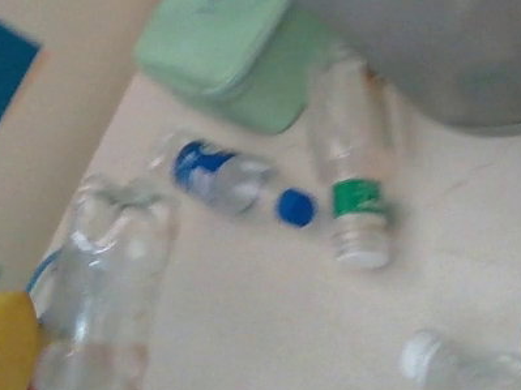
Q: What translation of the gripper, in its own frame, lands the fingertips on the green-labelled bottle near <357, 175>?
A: 5.8 centimetres to the right / 12.8 centimetres down / 26.3 centimetres forward
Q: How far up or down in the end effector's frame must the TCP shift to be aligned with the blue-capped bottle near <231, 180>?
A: 17.9 centimetres down
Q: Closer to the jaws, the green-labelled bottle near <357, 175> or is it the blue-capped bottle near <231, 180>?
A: the green-labelled bottle
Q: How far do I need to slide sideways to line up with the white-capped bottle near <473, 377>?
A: 11.0 centimetres to the right
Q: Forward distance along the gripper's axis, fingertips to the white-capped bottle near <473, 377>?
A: 12.9 centimetres
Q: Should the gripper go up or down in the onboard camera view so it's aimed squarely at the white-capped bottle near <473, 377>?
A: down
